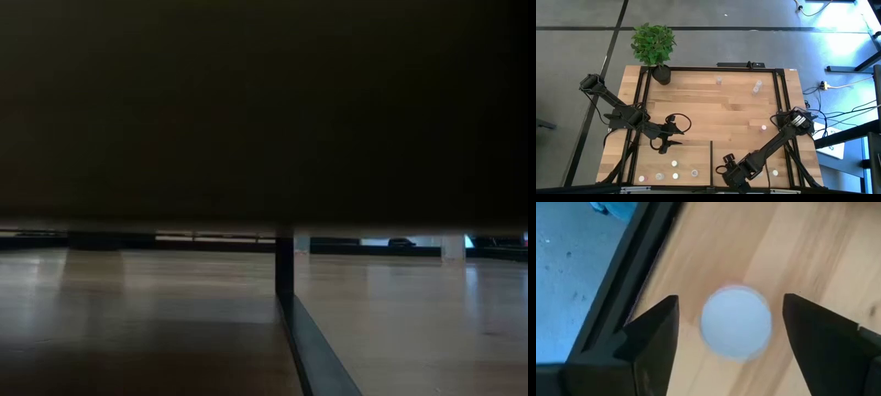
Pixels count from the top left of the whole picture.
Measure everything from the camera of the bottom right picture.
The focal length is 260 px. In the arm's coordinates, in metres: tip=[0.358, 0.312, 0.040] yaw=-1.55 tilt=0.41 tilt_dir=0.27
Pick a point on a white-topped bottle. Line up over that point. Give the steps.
White-topped bottle: pixel (735, 321)
Spot straight below the gripper: (736, 305)
Offset right in the image ≈ 0.000 m
Offset up in the image ≈ -0.003 m
Image right, in the arm's axes = (cos(yaw), sin(yaw)) = (cos(-1.55), sin(-1.55)) = (0.021, -1.000)
Image up, in the arm's axes = (-sin(yaw), cos(yaw)) = (1.000, 0.021)
Move = offset right × image right + offset up × image up = 0.000 × (0.021, -1.000) + (-0.003) × (1.000, 0.021) = (-0.003, 0.000) m
Goal = tip + move = (0.358, 0.312) + (-0.003, 0.000) = (0.355, 0.312) m
Distance to move = √((-0.003)² + 0.000²) = 0.003 m
Lined up before moving (within 0.02 m)? 0.003 < 0.02, so yes
